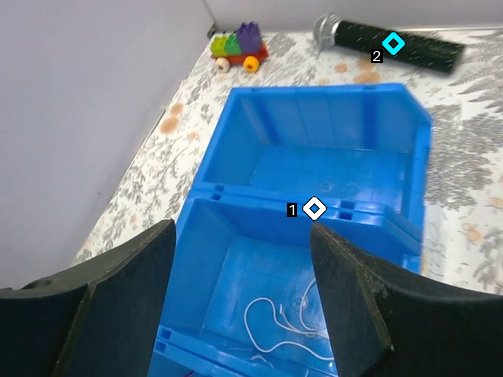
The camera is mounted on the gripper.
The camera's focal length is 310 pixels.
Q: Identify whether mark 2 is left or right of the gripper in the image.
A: right
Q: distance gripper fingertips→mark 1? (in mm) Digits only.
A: 152
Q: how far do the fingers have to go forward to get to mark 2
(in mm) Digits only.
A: 377
